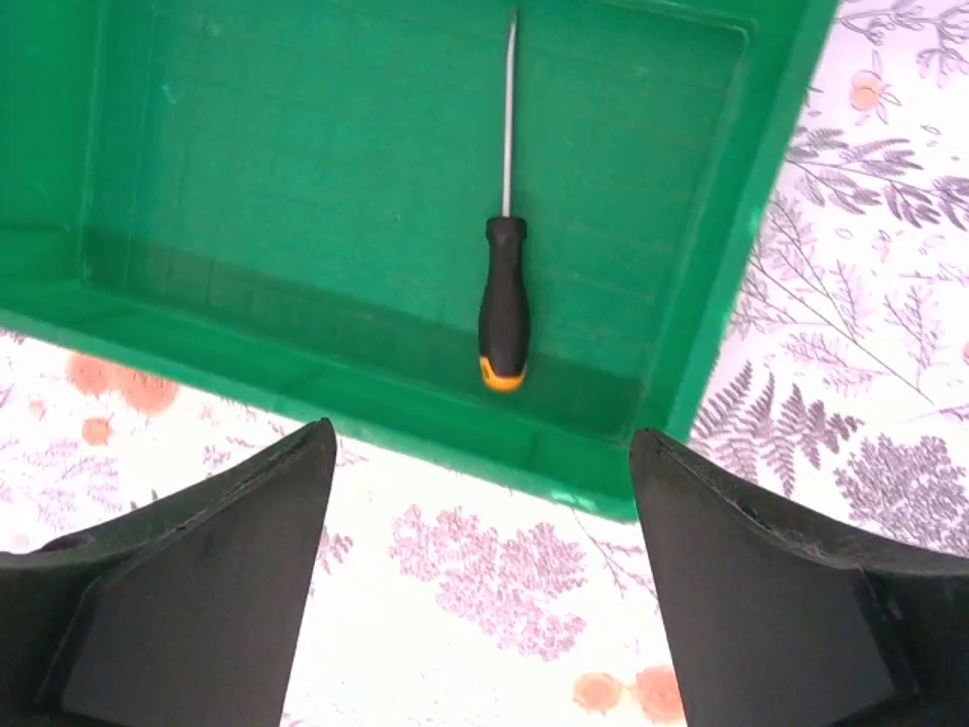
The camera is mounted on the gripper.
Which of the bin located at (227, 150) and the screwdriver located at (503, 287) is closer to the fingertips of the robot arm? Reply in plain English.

Looks like the screwdriver.

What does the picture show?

A black-handled screwdriver with an orange end lies in a green tray on a floral-patterned surface, with two dark gripper jaws in the foreground.

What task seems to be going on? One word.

Picking

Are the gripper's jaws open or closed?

The gripper's jaws are open.

